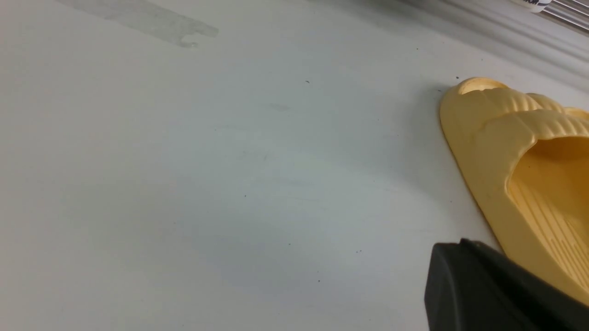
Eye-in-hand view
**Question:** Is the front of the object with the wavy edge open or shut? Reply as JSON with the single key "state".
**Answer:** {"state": "open"}

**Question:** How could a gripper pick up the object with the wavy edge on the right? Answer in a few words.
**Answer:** Pinch its rim gently

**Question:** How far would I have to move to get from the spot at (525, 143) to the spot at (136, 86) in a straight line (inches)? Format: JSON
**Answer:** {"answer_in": 10.3}

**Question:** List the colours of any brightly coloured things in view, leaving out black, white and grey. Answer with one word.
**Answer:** Yellow

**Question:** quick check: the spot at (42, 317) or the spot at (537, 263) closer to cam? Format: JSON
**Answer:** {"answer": "spot at (42, 317)"}

